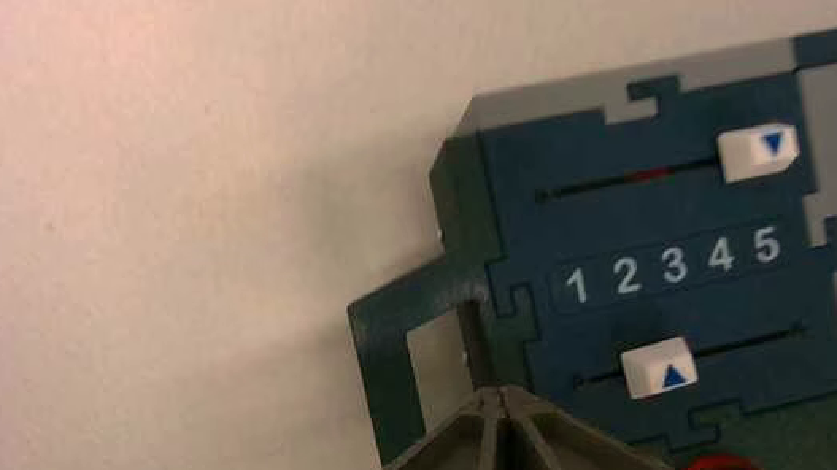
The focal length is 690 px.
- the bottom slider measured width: 1.4 cm.
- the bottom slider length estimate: 2.0 cm.
